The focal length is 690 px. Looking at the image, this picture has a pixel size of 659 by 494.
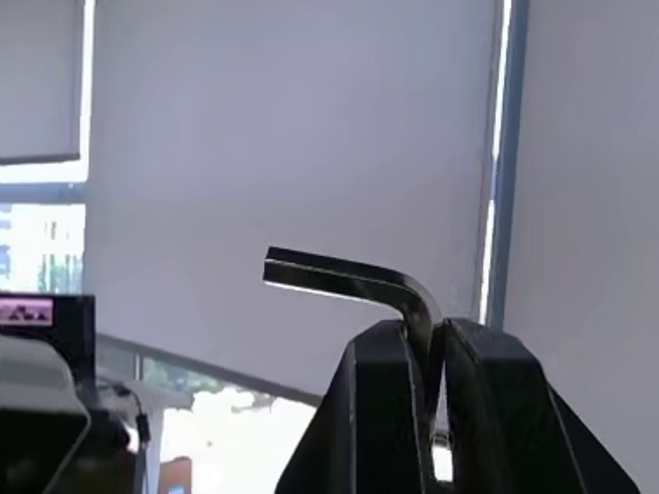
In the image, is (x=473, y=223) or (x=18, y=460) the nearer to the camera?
(x=18, y=460)

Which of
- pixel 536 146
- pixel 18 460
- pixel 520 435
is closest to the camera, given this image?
pixel 520 435

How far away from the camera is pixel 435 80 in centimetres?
93.9

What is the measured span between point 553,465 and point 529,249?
82.6 cm

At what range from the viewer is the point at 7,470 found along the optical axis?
0.152 metres

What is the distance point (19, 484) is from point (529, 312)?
77.0cm

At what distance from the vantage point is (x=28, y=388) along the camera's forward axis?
153 millimetres

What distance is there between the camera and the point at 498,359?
78 millimetres

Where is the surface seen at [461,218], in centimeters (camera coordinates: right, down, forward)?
(17.3, -3.7, 91.0)

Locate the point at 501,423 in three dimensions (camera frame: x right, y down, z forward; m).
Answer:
(0.017, 0.018, 0.068)

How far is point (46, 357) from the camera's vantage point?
6.60 inches

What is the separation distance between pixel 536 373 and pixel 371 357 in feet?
0.061

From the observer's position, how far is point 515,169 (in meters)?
0.875

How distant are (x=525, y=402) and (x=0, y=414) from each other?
117mm

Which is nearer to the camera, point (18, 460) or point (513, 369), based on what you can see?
point (513, 369)

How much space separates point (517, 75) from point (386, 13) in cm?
22.1

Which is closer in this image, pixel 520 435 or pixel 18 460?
pixel 520 435

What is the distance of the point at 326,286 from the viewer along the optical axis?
10.2cm

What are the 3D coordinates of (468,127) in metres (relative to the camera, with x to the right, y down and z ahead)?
(0.181, -0.153, 0.909)

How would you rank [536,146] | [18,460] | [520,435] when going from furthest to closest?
1. [536,146]
2. [18,460]
3. [520,435]

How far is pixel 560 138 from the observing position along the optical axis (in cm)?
83.9

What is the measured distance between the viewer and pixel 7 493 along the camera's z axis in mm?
156
